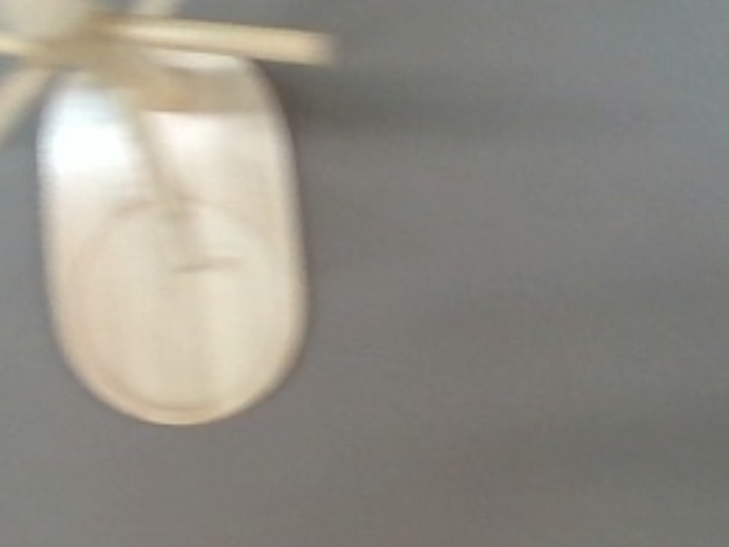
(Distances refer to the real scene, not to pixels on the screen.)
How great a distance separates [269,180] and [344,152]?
1.80 inches

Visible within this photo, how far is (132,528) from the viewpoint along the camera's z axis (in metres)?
0.623

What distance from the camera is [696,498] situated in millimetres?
643

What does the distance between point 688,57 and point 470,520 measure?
0.290 metres

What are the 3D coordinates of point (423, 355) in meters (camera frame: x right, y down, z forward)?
(0.033, 0.048, 0.626)

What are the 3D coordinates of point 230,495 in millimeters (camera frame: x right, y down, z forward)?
(-79, 131, 625)

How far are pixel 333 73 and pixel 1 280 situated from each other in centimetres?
22.1

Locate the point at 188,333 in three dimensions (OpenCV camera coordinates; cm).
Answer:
(-10.0, 3.4, 60.8)

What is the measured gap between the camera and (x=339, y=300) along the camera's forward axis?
2.036 ft

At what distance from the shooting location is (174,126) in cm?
59.9

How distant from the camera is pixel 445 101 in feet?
2.023

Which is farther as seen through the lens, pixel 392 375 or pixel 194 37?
pixel 392 375

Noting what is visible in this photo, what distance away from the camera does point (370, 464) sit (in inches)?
24.76

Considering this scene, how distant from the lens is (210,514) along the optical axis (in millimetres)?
625

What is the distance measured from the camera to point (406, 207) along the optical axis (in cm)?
62.0

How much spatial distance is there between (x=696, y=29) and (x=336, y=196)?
0.718 ft

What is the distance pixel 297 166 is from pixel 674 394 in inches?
10.04

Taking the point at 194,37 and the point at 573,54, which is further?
the point at 573,54

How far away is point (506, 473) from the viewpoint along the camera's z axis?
634 millimetres

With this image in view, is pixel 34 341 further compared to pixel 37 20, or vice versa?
pixel 34 341

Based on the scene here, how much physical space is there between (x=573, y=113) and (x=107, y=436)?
0.323 meters
